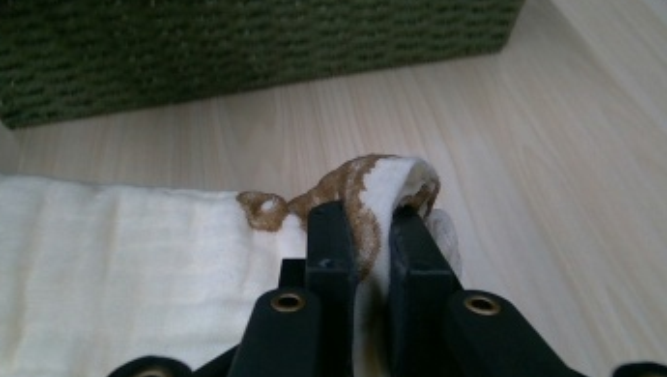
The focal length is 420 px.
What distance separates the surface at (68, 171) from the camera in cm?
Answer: 27.6 cm
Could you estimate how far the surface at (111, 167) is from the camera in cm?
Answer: 27.8 cm
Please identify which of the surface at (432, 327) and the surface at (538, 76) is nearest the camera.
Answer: the surface at (432, 327)
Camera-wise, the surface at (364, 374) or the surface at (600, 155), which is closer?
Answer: the surface at (364, 374)
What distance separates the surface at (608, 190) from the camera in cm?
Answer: 25.9 cm
